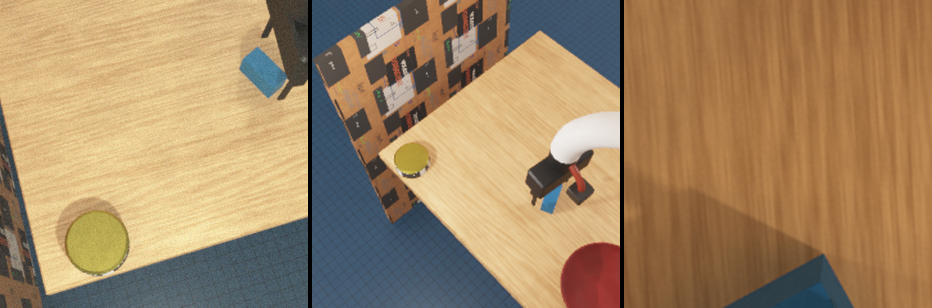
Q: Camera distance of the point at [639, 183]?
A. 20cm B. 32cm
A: A
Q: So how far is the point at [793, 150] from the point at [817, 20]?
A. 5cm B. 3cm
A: A
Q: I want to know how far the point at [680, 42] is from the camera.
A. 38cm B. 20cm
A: B
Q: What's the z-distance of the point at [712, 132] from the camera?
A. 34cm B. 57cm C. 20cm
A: C
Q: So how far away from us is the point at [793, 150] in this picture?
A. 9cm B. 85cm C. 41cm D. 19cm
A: D
